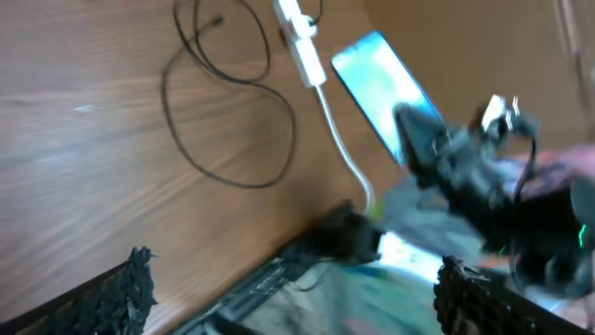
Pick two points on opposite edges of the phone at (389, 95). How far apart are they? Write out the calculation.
True size ≈ 7.7 cm
Opposite edges: (363, 114), (413, 78)
Apparent size = √((413 - 363)² + (114 - 78)²) = 62 px
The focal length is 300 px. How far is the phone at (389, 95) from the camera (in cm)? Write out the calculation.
Depth = focal length · true size / apparent size = 300 · 7.7 / 62 = 37.3 cm
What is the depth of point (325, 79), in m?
0.768
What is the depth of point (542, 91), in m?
0.726
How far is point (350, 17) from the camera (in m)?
0.887
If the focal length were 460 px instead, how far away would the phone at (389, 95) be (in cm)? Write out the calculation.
Depth = focal length · true size / apparent size = 460 · 7.7 / 62 = 57.1 cm
